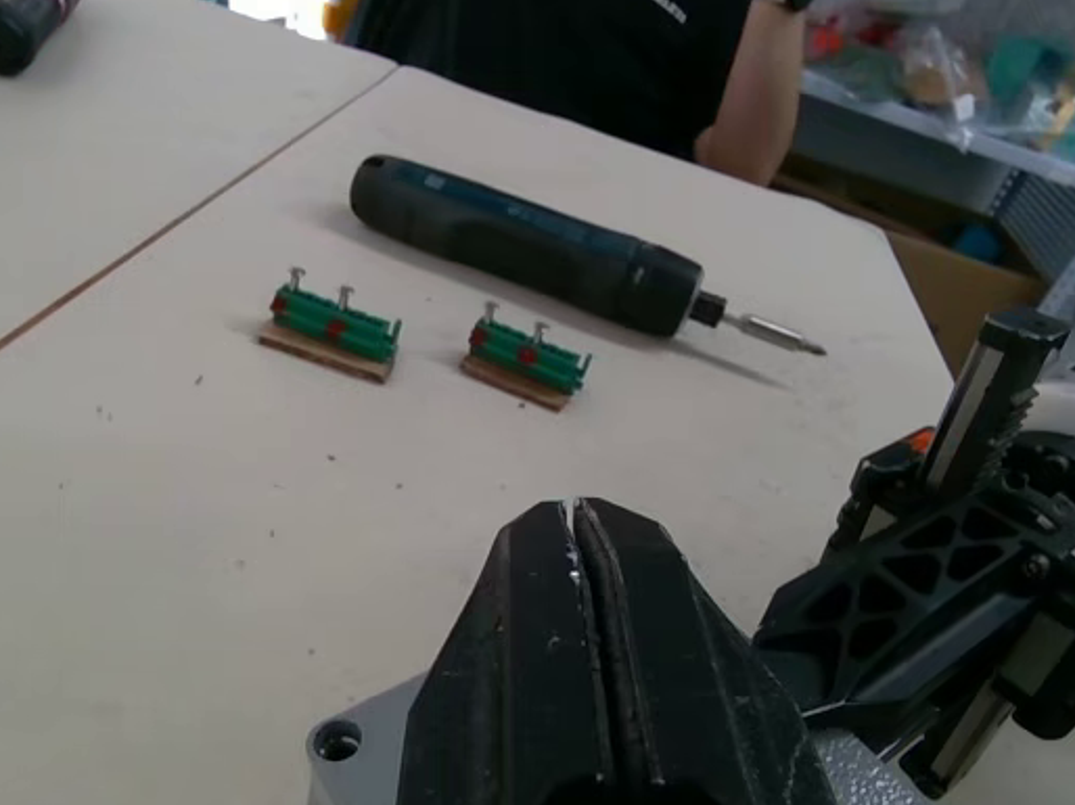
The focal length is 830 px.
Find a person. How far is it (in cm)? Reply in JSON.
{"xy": [661, 44], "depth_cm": 89.0}
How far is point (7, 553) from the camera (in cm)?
20.2
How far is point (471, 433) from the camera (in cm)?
29.1
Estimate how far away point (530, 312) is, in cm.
37.2
